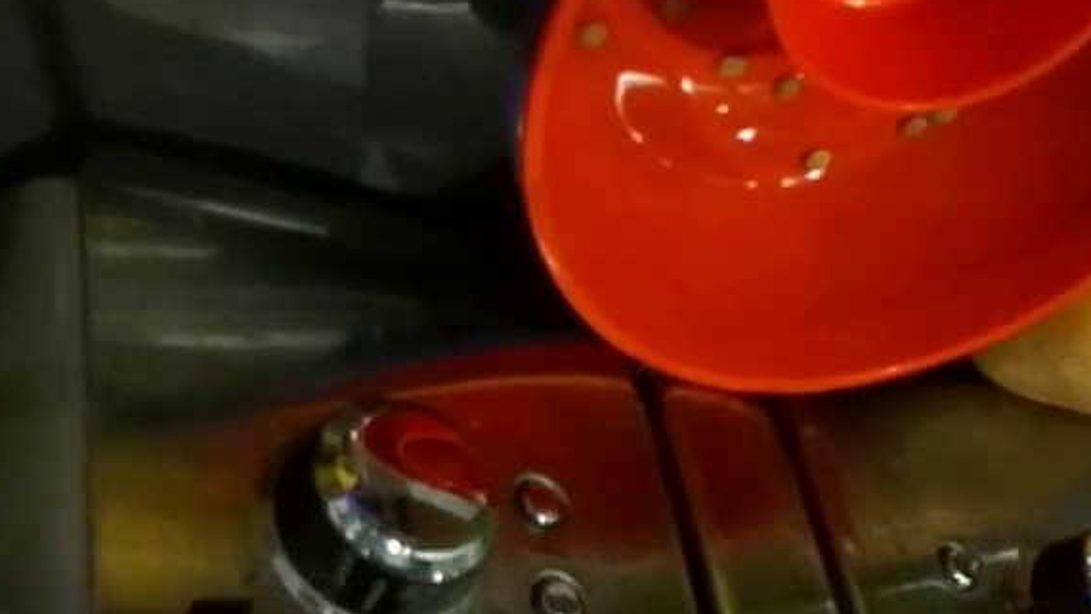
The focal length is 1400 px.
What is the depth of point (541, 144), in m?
0.22
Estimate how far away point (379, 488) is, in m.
0.21
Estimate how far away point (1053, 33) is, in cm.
22.8
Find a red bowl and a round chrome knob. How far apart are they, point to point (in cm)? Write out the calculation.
Red bowl: at (805, 243), depth ≈ 28.4 cm
Round chrome knob: at (381, 492), depth ≈ 20.9 cm
Offset in the image plane ≈ 10.0 cm
Depth offset = 28.4 − 20.9 = 7.5 cm
Total distance = √(offset in the image plane² + depth offset²) = √(10.0² + 7.5²) = 12.5 cm
